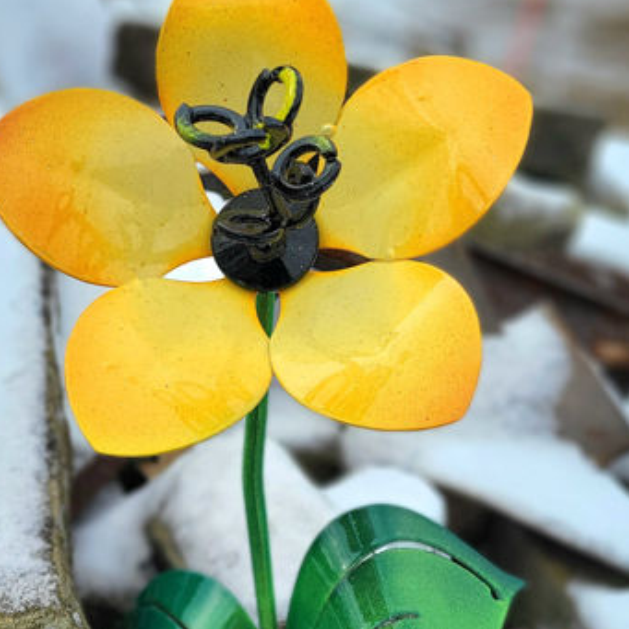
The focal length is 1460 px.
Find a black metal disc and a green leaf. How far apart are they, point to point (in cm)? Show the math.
Black metal disc: at (261, 246), depth ≈ 58.7 cm
Green leaf: at (384, 617), depth ≈ 63.6 cm
Difference across the image ≈ 16.6 cm
Depth difference = 63.6 − 58.7 = 4.9 cm
Distance = √(difference across the image² + depth difference²) = √(16.6² + 4.9²) = 17.3 cm
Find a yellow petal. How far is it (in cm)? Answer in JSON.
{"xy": [249, 41], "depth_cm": 61.3}
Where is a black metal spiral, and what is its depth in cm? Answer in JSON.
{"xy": [283, 190], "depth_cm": 56.6}
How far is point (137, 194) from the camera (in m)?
0.607
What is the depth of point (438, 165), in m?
0.604
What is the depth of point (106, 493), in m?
0.855
